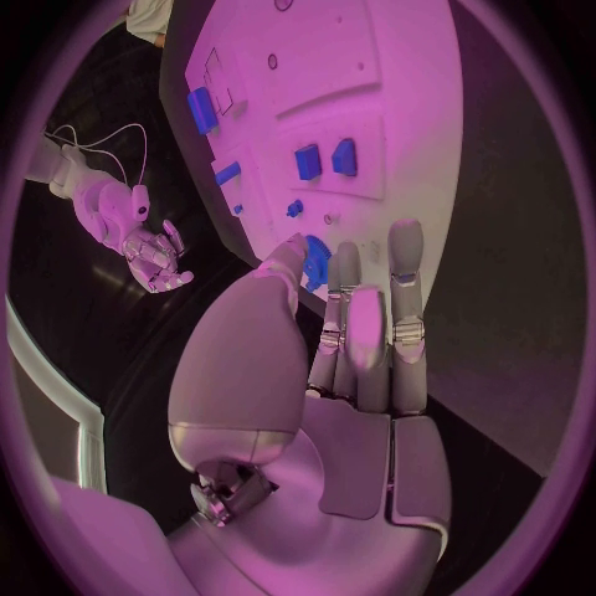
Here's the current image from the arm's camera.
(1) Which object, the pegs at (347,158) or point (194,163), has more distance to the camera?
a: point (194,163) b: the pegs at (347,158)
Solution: a
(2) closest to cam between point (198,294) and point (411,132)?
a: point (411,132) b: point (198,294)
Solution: a
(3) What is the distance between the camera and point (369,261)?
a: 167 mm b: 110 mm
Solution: a
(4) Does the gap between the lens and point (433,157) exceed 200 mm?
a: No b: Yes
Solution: a
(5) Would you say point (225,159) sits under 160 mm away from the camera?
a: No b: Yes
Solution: a
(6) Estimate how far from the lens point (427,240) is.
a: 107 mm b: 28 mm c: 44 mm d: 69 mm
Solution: a
